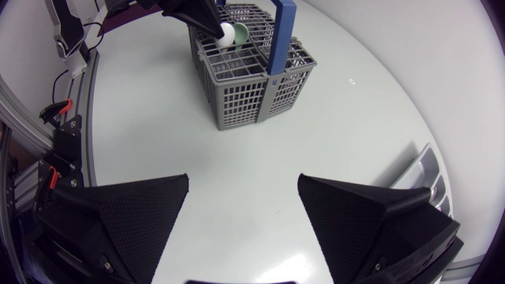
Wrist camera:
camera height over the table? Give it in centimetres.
approx. 26.4 centimetres
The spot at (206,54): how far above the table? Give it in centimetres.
approx. 11.6 centimetres
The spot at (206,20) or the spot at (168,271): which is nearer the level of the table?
the spot at (168,271)
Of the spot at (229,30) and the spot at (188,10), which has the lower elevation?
the spot at (229,30)
